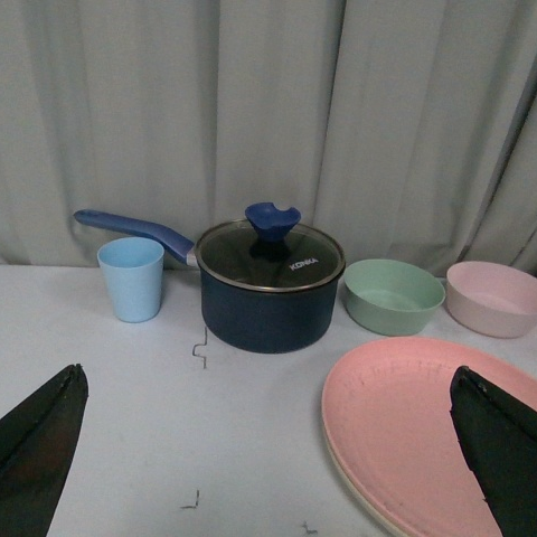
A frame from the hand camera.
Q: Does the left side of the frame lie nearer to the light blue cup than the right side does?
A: yes
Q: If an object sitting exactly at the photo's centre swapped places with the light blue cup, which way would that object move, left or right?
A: left
